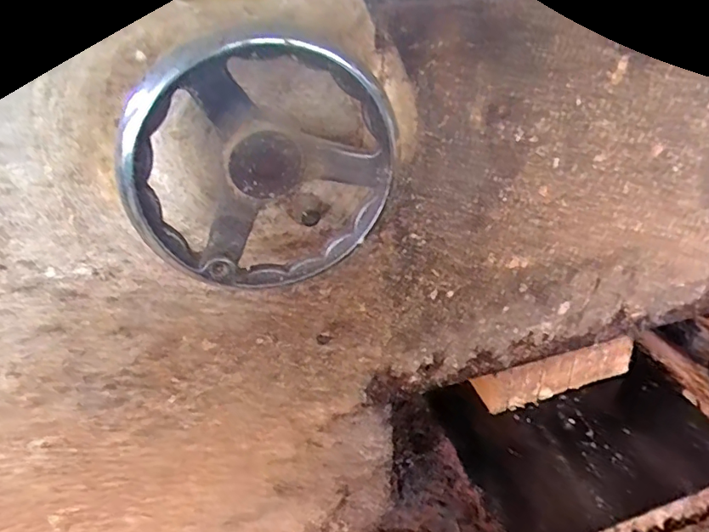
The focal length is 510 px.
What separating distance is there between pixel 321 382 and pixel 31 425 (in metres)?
0.24

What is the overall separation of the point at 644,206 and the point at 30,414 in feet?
1.87

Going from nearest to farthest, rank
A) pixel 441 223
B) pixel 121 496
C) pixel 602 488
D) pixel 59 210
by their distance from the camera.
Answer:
pixel 59 210 < pixel 441 223 < pixel 121 496 < pixel 602 488

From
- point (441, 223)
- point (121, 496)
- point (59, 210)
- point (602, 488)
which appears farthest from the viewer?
point (602, 488)

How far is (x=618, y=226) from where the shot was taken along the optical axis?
19.48 inches

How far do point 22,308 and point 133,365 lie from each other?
0.09 meters

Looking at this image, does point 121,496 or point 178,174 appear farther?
point 121,496

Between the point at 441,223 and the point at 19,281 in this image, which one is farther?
the point at 441,223

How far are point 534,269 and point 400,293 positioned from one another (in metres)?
0.14

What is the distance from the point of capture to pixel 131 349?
409mm

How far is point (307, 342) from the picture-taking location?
18.12 inches

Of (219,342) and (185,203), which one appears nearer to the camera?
(185,203)

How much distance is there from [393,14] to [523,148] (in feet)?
0.51

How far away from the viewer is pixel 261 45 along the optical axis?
0.861 feet

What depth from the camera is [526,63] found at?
374 mm

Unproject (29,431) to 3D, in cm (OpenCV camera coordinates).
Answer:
(-26.4, 13.4, 41.8)

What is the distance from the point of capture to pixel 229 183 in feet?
1.06

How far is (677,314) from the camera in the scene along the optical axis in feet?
1.96

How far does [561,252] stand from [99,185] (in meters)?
0.40

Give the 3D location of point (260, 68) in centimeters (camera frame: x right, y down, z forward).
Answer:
(-5.9, -12.4, 32.3)

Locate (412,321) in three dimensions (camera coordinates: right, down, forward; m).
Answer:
(0.055, 0.052, 0.484)

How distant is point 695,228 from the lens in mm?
528

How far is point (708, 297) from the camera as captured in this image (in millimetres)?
599
